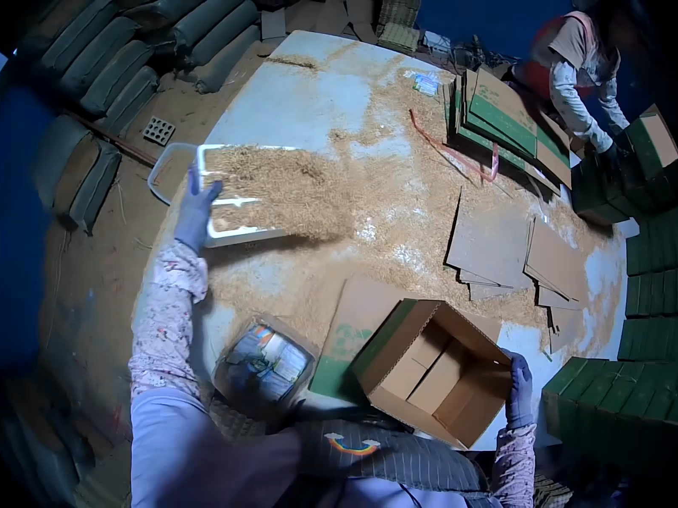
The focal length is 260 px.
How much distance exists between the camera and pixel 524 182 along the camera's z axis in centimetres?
68.5

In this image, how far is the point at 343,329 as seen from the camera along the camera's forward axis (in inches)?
21.69

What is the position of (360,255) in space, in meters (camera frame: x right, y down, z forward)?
(0.050, 0.003, 0.612)

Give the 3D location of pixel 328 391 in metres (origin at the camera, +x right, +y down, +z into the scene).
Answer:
(-0.025, 0.311, 0.532)

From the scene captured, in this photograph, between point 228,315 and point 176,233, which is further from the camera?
point 228,315

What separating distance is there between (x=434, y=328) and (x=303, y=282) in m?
0.317

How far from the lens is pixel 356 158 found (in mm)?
656

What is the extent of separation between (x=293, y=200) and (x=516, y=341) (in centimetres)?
71.0

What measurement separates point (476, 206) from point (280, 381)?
65.2 cm

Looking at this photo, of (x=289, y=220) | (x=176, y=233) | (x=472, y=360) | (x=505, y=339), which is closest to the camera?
(x=176, y=233)

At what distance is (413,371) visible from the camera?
0.532 metres

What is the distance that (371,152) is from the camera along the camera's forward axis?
0.664 metres

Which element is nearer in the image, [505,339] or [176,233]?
[176,233]

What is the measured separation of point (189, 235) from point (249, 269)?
10.61 inches

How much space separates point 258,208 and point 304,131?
332 millimetres

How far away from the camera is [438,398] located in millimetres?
520

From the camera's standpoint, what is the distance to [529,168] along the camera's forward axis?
0.610 meters

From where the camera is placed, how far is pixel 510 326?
598mm

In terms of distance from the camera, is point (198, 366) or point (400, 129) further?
point (400, 129)

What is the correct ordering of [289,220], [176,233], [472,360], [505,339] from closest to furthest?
[176,233] < [289,220] < [472,360] < [505,339]

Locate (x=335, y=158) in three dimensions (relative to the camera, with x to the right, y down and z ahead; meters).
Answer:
(-0.009, -0.249, 0.646)

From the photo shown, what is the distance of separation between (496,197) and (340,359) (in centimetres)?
62.4

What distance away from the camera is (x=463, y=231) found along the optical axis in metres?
0.615
